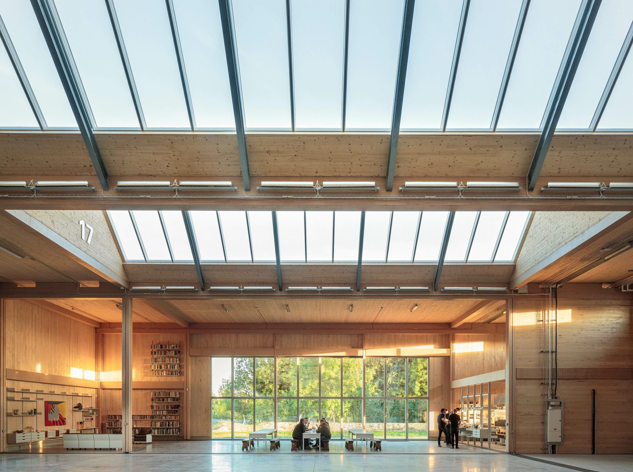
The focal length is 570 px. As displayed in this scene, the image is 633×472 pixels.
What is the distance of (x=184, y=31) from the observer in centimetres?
1070

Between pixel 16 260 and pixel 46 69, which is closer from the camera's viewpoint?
pixel 46 69

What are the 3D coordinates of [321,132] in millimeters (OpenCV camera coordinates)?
(100, -2196, 12047)

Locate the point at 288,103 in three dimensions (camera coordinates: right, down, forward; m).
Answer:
(-0.59, -2.73, 11.70)

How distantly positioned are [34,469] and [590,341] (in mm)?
16777

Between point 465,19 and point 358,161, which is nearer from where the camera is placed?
point 465,19

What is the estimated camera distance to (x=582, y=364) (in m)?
18.3

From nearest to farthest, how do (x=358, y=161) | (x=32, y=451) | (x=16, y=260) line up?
(x=358, y=161) < (x=16, y=260) < (x=32, y=451)

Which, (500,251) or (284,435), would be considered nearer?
(500,251)

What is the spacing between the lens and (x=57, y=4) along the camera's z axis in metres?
10.1

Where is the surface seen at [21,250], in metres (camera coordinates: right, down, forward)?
(-8.02, 0.41, 15.37)

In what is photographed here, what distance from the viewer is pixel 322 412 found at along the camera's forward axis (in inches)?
1040

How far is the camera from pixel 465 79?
446 inches

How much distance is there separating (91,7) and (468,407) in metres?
20.7

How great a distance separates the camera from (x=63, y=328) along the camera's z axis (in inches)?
944

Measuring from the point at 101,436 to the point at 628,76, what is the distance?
19.5 meters

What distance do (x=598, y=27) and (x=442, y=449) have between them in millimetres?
15249

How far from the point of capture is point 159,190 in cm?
1264

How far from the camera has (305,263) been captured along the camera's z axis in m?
18.5

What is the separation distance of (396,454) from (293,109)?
1230 centimetres

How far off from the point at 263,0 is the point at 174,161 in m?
4.08

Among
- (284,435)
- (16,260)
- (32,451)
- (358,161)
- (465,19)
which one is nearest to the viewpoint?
(465,19)

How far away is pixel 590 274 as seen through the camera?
58.0 ft
